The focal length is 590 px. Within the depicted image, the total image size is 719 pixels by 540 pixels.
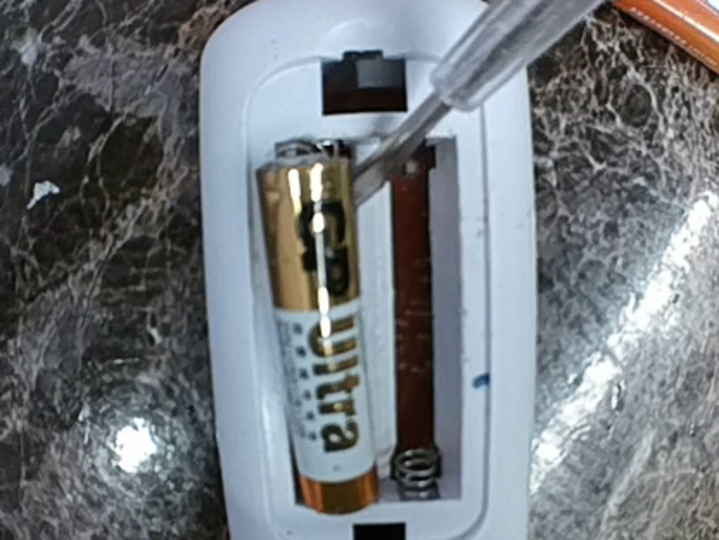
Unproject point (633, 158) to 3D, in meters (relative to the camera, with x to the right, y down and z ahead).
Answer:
(0.046, -0.020, 0.093)

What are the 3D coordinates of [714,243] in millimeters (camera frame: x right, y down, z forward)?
(64, -6, 94)

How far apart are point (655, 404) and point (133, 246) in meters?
0.092

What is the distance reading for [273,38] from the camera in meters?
0.069

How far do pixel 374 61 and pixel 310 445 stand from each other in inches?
1.81

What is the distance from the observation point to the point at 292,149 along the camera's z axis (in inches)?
2.68

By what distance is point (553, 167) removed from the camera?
92 mm

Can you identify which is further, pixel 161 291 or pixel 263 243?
pixel 161 291

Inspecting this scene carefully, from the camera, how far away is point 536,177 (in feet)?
0.301

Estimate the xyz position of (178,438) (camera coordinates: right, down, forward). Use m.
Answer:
(-0.029, 0.026, 0.089)

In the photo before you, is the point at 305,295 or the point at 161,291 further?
the point at 161,291

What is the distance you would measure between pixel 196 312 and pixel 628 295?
0.071 m

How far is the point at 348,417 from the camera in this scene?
66 mm

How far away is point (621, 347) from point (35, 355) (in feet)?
0.321

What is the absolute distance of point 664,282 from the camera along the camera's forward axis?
0.308 ft

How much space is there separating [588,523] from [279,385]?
2.52 inches

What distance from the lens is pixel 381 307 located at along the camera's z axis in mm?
73

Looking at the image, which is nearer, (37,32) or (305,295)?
(305,295)

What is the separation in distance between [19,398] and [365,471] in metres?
0.060

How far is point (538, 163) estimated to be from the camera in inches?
3.61

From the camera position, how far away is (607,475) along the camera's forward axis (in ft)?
0.308
